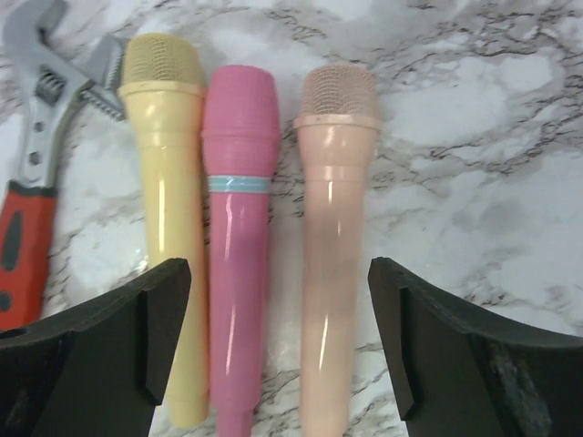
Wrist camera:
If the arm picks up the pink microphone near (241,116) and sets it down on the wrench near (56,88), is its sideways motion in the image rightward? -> no
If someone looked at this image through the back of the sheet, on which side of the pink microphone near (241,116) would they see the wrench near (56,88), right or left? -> right
